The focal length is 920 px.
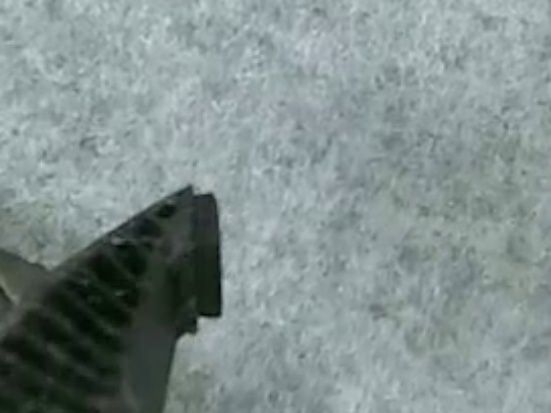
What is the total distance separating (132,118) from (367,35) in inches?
1.90

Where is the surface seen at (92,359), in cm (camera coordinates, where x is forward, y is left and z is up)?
(10.2, 2.0, -1.6)

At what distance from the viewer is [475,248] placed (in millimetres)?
186

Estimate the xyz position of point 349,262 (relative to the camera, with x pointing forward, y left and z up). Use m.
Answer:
(0.183, -0.014, -0.011)

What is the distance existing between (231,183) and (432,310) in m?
0.047

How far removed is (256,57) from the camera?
0.575 ft

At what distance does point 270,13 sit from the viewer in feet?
0.572

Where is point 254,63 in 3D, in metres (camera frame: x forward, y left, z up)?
(0.175, 0.004, 0.027)

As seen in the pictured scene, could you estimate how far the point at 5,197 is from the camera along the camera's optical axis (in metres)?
0.172

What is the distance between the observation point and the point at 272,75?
0.176 metres

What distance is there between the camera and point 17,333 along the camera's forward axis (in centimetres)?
10.1

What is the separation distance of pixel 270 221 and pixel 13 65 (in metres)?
0.057

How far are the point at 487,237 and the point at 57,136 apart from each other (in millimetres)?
86

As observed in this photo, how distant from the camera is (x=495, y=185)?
0.185m

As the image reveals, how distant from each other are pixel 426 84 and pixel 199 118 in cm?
4.5

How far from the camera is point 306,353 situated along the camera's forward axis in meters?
0.184

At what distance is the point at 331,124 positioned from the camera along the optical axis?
179 mm
